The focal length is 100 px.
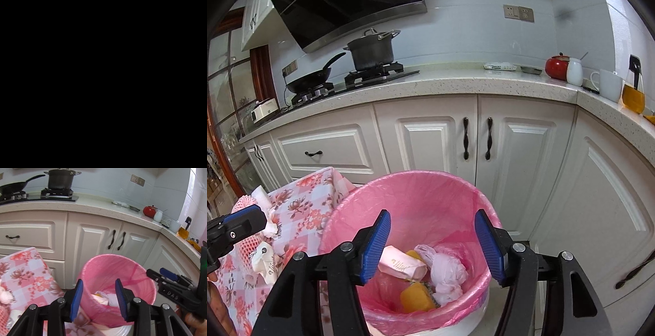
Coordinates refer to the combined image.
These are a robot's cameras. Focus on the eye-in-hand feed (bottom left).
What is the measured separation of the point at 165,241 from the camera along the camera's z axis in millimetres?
552

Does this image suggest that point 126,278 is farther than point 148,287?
Yes

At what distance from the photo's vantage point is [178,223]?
0.564m

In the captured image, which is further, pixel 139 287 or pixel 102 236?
pixel 102 236

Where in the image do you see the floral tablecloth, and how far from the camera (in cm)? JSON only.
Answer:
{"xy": [24, 274], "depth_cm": 25.5}

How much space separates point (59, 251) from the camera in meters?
0.559

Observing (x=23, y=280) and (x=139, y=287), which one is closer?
(x=23, y=280)

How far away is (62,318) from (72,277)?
689mm

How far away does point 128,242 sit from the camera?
612 millimetres

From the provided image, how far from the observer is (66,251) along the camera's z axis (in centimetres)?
57.0

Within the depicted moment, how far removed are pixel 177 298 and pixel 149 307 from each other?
0.280 feet

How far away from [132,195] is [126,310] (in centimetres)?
116.4

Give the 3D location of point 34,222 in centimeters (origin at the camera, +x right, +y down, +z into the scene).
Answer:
(-36.8, -16.8, 41.9)

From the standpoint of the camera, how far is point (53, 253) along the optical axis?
554 mm

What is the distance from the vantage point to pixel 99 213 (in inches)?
17.60

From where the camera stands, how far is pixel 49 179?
1.564 ft

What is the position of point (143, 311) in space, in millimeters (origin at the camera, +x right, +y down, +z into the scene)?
(34, 49, 66)

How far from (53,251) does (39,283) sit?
0.332 m
